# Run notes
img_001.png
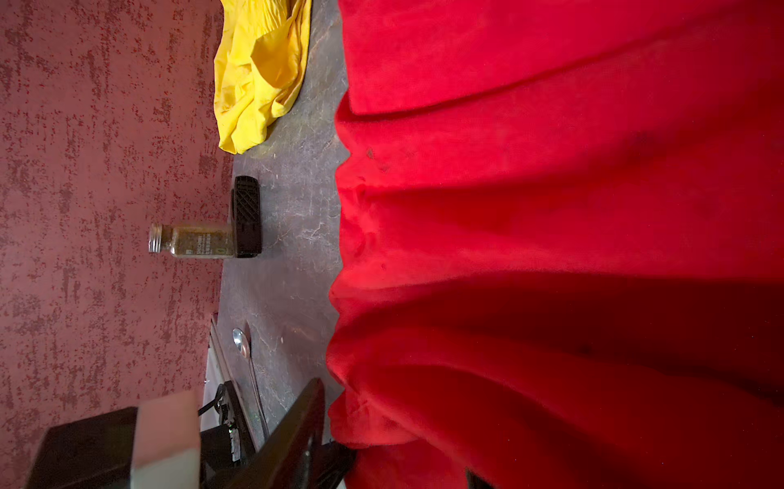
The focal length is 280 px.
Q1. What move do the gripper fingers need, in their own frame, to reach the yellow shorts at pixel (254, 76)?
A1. 12.9 cm left, 9.9 cm up, 25.4 cm forward

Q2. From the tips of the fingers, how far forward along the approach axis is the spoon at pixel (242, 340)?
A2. 22.8 cm

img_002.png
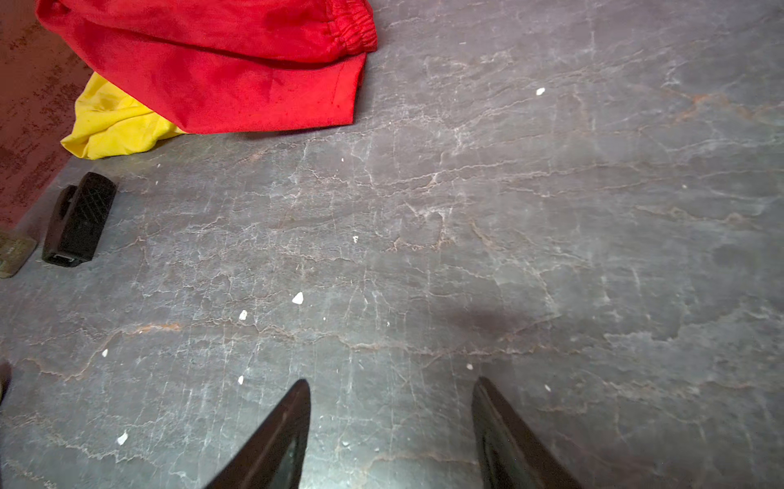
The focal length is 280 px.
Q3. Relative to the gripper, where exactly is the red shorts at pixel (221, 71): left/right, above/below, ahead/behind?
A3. 16.2 cm left, 10.3 cm up, 25.7 cm forward

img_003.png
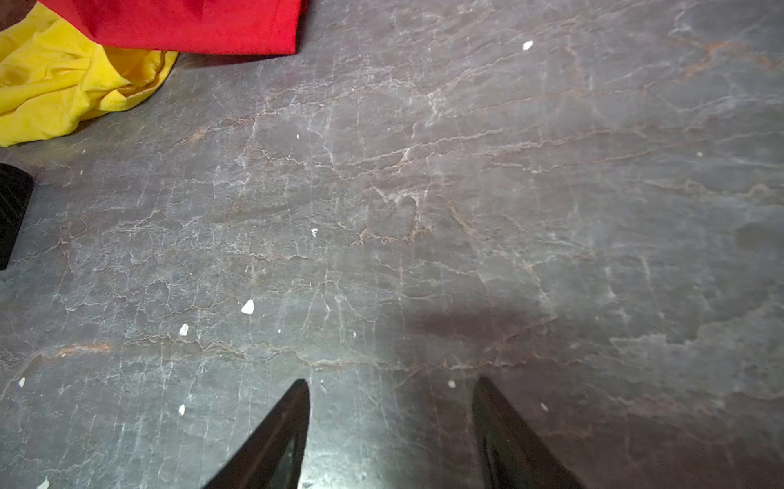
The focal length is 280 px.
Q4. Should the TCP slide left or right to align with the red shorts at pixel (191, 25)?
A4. left

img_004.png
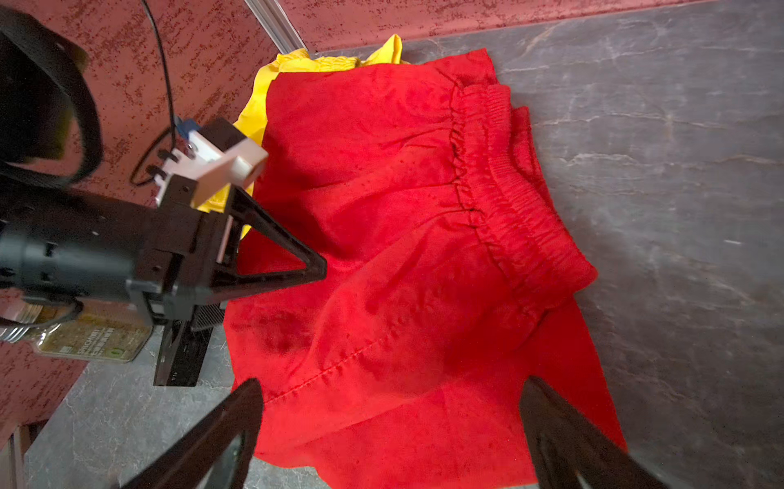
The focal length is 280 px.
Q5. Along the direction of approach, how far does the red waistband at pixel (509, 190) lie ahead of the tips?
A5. 13.9 cm

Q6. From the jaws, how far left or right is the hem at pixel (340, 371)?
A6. 3.1 cm left

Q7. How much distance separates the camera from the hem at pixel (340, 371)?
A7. 19.0 cm

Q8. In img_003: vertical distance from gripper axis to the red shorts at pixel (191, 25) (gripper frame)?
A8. 13.5 cm up

